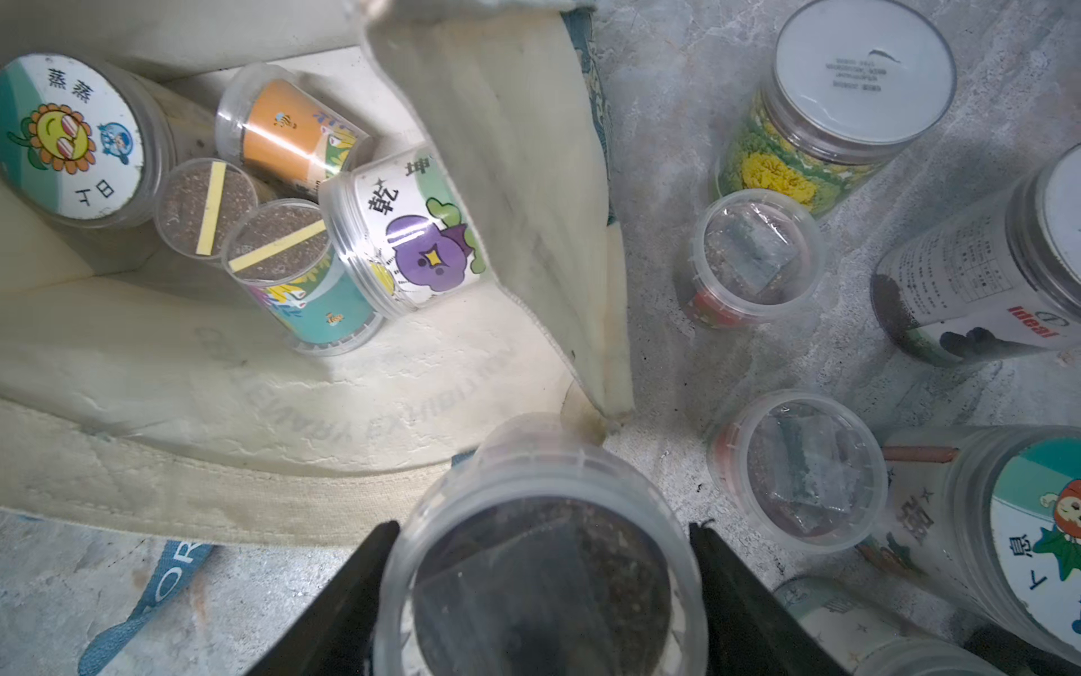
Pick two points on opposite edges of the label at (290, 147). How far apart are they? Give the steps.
True span ≈ 4.8 cm
Edges: (272, 175), (319, 104)
Apparent span = √((319 − 272)² + (175 − 104)²) = 85 px
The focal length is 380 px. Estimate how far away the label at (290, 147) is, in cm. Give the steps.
Distance from the camera = focal length × true span ÷ apparent span = 380 × 4.8 ÷ 85 = 21.5 cm
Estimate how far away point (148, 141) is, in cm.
19.9
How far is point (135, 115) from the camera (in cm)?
19.4
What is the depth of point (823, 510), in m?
0.179
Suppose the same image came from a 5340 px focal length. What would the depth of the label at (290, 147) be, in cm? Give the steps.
Distance from the camera = focal length × true span ÷ apparent span = 5340 × 4.8 ÷ 85 = 301.6 cm
